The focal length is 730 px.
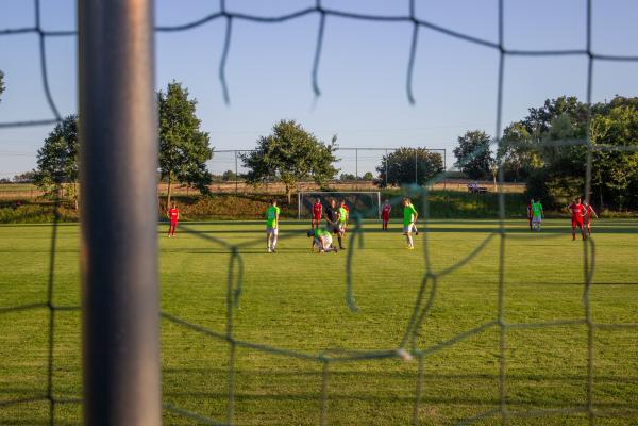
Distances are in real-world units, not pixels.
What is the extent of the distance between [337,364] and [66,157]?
3.66 metres

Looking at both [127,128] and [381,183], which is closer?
[127,128]

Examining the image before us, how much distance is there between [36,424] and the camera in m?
4.30

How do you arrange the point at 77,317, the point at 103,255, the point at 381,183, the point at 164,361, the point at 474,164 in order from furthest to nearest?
the point at 381,183 > the point at 77,317 > the point at 164,361 > the point at 474,164 > the point at 103,255

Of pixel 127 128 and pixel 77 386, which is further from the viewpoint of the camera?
pixel 77 386

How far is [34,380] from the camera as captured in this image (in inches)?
204

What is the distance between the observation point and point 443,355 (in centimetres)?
593

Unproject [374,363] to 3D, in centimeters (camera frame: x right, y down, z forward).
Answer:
(43, 115, 563)

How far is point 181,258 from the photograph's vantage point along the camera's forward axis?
15.2m

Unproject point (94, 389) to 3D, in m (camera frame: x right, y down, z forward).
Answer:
(-0.38, 0.30, 1.24)

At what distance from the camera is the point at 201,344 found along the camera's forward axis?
628 cm

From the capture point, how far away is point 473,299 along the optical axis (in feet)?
29.7

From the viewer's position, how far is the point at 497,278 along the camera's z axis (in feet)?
37.4

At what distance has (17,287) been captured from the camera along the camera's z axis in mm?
10516

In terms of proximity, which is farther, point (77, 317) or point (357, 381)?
point (77, 317)

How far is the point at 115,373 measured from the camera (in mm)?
1225

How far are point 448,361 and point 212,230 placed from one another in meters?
21.0

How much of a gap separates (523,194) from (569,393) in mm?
4185

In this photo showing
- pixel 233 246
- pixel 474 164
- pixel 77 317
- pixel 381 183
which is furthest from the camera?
pixel 381 183

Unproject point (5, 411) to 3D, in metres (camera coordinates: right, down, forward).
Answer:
(-1.93, 1.23, 4.54)

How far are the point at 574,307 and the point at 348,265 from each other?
23.2ft

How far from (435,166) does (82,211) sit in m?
4.06

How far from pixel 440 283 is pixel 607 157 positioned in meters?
6.58
